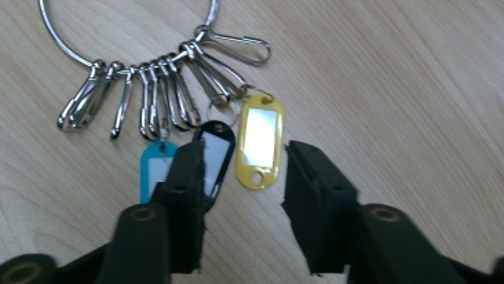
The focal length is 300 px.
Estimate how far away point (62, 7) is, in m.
0.149
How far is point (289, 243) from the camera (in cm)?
14.9
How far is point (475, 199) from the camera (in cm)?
15.8
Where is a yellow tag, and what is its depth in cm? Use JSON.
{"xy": [263, 110], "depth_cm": 15.0}
